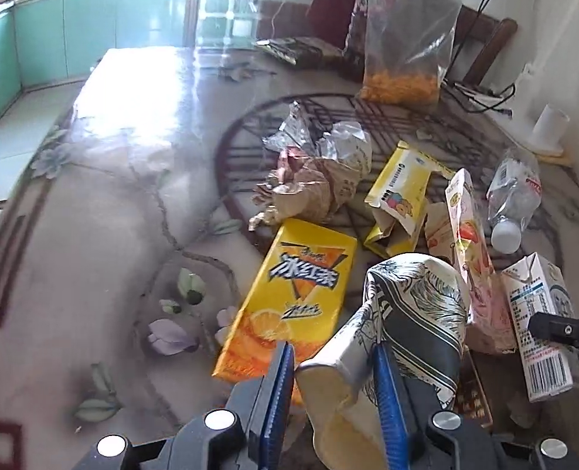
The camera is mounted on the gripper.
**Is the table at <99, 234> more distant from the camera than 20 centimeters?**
yes

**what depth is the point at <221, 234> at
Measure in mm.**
Its depth is about 300 millimeters.

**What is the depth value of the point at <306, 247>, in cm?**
About 24.7 centimeters from the camera.

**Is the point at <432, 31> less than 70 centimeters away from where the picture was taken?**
yes

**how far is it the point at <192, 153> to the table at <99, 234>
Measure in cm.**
approx 14.0 centimeters

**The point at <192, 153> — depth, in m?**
Roughly 0.377 meters.

